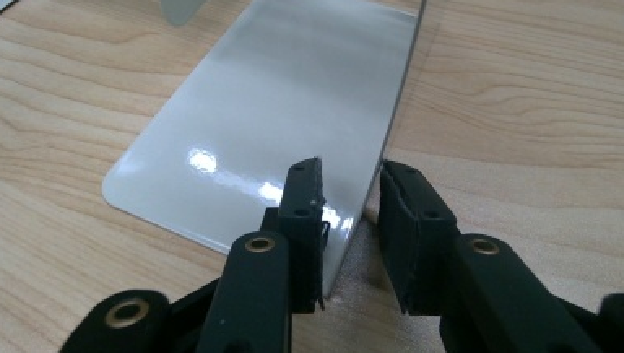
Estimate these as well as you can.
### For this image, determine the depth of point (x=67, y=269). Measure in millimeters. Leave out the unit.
107

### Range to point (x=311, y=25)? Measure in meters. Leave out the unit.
0.162

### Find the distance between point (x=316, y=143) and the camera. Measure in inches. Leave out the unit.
5.0

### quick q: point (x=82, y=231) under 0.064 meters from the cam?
Nope.

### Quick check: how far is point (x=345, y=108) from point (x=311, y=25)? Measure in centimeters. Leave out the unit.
5.2

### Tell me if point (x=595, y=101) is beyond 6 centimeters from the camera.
Yep.

